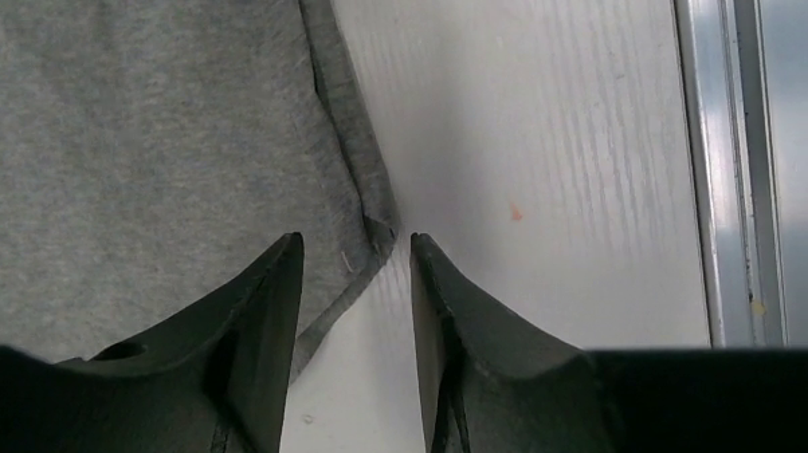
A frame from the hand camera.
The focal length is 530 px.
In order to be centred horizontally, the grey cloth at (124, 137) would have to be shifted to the right.
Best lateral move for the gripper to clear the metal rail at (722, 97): left.
